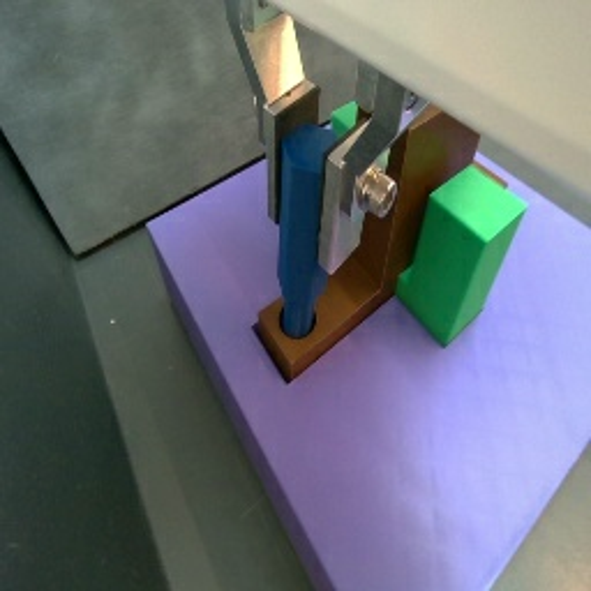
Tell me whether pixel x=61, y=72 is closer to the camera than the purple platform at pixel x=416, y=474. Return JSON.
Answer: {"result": false}
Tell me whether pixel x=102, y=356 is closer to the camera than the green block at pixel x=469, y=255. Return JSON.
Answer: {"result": false}
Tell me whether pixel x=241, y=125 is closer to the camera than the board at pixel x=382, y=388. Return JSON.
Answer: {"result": false}
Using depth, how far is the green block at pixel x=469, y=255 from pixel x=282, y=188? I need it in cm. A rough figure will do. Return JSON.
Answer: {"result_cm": 8}
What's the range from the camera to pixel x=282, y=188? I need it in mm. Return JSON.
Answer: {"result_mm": 136}
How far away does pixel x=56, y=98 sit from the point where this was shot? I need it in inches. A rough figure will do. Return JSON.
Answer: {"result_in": 11}
